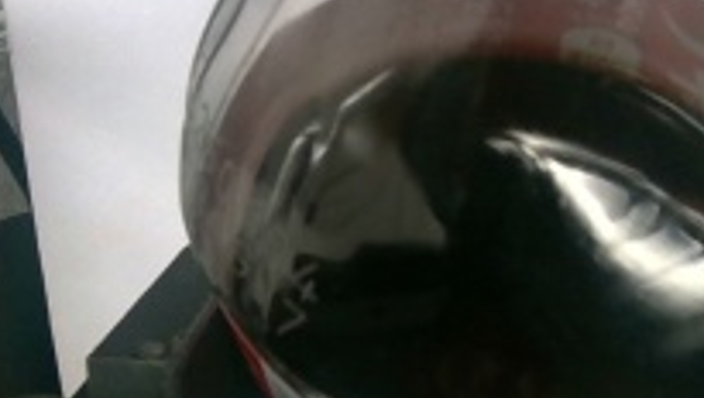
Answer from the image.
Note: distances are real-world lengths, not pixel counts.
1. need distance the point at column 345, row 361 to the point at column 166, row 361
Around 1.8 centimetres.
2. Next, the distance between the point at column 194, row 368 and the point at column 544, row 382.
Around 3.6 centimetres.
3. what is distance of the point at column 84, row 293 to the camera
Around 21.7 centimetres.
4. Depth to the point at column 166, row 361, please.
Around 7.1 centimetres.
